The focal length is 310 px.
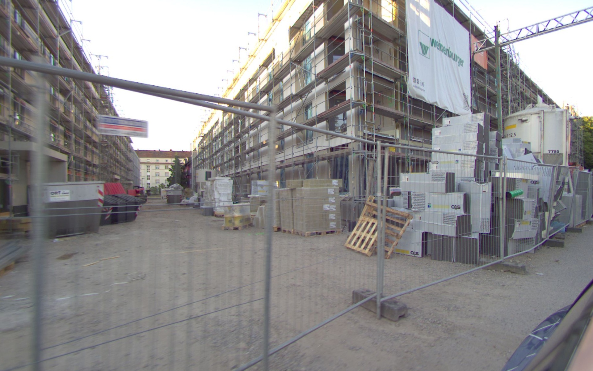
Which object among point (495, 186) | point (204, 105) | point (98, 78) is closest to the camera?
point (98, 78)

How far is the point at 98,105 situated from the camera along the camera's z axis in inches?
1233

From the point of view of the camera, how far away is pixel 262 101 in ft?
5.87

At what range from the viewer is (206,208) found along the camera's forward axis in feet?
55.9

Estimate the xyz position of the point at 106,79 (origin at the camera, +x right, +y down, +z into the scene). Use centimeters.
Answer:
(-84, -45, 139)

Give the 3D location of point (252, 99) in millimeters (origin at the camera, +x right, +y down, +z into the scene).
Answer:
(-237, -470, 1815)

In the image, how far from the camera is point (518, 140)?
12.1 m

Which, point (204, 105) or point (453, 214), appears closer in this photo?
point (204, 105)

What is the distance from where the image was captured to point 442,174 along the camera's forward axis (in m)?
6.25

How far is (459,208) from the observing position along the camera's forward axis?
6.10 meters

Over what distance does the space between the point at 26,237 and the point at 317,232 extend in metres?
9.95

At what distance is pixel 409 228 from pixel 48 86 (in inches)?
257

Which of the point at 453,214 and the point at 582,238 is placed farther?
the point at 582,238

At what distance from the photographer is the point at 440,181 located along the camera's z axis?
6.29m

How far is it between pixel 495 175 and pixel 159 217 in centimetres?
1558

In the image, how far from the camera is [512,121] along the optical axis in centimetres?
1448

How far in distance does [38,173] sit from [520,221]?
20.9m

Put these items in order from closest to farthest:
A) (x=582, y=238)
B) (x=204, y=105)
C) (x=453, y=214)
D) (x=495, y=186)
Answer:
(x=204, y=105) < (x=453, y=214) < (x=495, y=186) < (x=582, y=238)

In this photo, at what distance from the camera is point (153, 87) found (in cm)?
150

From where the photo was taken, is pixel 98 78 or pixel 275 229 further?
pixel 275 229

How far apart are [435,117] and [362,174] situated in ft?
29.0

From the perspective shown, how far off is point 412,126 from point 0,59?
61.8ft

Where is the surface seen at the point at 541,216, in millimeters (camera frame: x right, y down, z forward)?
(5623, 762, 6933)
